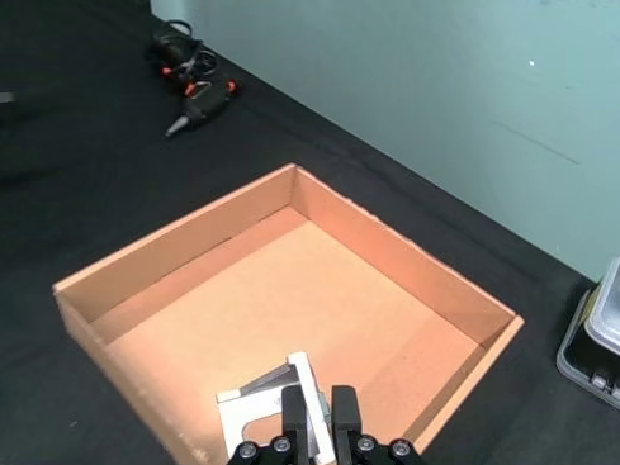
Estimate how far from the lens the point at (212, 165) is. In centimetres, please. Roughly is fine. about 45 centimeters
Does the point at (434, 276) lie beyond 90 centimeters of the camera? no
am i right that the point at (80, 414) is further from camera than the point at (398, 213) no
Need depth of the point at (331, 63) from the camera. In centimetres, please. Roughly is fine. about 86 centimeters
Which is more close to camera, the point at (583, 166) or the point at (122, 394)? the point at (122, 394)
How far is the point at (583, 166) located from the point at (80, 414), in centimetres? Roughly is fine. about 63 centimeters
